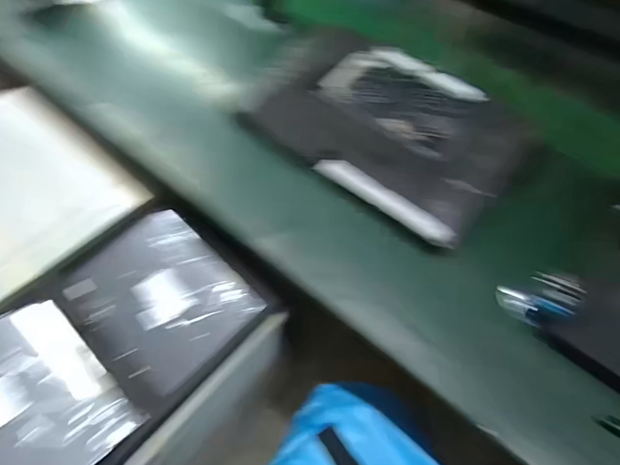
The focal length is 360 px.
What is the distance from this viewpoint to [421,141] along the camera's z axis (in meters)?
0.48

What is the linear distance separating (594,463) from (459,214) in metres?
0.27

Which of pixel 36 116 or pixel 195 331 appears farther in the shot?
pixel 36 116

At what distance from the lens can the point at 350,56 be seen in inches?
22.09

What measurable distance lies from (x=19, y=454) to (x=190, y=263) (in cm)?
28.7

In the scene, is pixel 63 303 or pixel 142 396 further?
pixel 63 303

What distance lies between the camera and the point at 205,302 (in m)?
0.52

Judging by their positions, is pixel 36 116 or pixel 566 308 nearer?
pixel 566 308

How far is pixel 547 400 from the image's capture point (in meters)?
0.37

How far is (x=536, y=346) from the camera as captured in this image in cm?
38.7

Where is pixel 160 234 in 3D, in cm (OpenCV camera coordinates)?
(-24.1, 0.3, 57.3)

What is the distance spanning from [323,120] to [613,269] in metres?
0.39

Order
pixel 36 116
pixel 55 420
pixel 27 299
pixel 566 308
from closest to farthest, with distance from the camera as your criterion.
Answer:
pixel 566 308 < pixel 55 420 < pixel 27 299 < pixel 36 116

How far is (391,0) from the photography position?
0.55 metres

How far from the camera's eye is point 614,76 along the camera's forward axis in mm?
671

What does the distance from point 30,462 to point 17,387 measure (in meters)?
0.09

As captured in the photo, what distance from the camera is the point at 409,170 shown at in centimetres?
45.6

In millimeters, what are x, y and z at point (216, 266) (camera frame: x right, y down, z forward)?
(-144, 52, 546)

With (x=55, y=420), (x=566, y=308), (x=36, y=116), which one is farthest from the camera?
(x=36, y=116)

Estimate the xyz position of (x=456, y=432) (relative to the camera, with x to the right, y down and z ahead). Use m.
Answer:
(0.214, 0.293, 0.521)

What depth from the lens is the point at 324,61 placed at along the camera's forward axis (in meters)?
0.56

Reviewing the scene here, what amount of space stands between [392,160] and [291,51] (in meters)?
0.27

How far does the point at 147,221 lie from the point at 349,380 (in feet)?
1.65
